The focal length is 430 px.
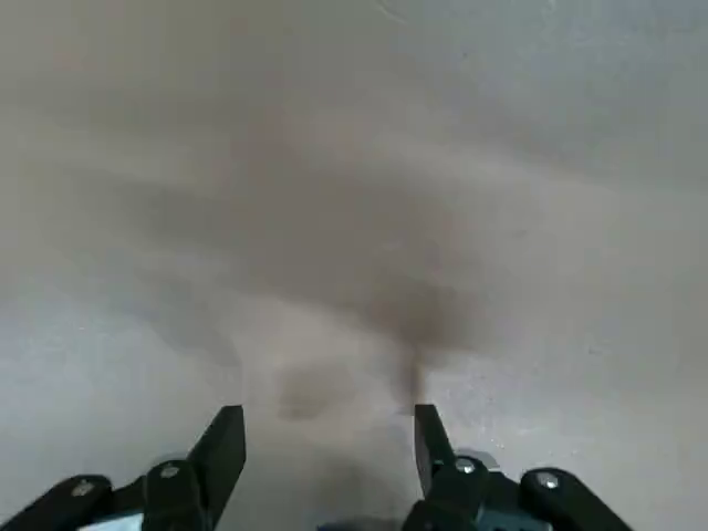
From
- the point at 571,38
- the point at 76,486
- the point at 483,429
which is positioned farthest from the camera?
the point at 483,429

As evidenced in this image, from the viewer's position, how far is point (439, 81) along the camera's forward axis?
0.144 meters

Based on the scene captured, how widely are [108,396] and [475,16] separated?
194 millimetres

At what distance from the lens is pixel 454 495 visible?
0.300 feet

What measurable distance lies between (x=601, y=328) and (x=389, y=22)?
5.10 inches

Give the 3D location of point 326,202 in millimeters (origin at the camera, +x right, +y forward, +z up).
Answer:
(-10, 153, 23)

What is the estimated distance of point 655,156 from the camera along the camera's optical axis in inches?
5.66

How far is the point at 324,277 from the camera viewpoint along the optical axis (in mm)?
157

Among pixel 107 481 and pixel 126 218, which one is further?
pixel 126 218

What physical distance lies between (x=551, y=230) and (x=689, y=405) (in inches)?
3.28

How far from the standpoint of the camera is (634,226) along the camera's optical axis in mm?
148

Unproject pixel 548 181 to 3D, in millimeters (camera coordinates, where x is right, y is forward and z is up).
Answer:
(66, 147, 30)

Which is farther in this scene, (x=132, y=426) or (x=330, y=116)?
(x=132, y=426)

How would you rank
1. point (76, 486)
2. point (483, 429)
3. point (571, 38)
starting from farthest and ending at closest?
point (483, 429)
point (571, 38)
point (76, 486)

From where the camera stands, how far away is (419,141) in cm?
14.8

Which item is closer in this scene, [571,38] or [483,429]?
[571,38]

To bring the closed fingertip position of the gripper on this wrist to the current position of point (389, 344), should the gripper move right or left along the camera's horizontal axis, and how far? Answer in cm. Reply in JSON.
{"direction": "right", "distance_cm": 2.1}

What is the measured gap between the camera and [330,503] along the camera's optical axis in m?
0.170

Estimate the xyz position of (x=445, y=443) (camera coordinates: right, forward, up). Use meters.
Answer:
(0.024, 0.116, -0.048)

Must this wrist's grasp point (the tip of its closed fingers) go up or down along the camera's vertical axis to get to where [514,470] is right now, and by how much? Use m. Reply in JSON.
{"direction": "down", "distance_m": 0.024}

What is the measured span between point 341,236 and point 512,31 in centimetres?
8.9

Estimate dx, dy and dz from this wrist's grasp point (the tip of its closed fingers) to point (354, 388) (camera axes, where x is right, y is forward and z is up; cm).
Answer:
(0.8, 0.7, 0.9)

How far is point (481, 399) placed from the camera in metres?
0.160

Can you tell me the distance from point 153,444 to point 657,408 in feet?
0.636

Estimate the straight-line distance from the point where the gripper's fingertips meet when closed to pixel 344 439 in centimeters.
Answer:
1.6

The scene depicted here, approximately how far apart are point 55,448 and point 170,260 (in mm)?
94

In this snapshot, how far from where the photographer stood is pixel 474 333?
15.7cm
